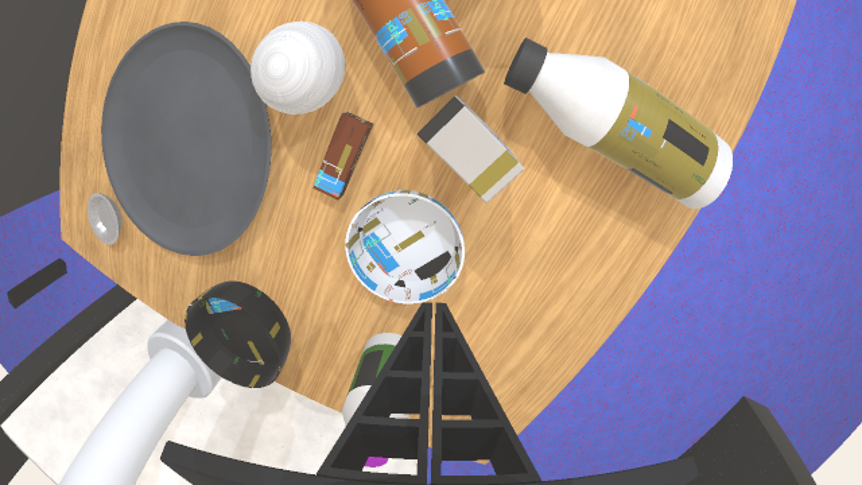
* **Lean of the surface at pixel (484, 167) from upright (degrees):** 90
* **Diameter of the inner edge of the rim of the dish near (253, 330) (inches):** 4
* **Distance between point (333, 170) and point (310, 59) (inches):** 3
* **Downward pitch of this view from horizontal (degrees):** 67
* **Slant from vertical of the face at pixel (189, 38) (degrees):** 67
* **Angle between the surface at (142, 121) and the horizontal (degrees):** 0
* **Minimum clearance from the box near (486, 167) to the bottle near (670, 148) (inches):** 1
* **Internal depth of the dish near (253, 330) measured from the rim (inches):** 1
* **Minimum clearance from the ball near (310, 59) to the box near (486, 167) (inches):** 2
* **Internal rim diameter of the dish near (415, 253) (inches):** 3
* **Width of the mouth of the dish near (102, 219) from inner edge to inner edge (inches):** 2
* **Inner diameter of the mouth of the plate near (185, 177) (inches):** 7
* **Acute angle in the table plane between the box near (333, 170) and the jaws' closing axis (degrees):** 65
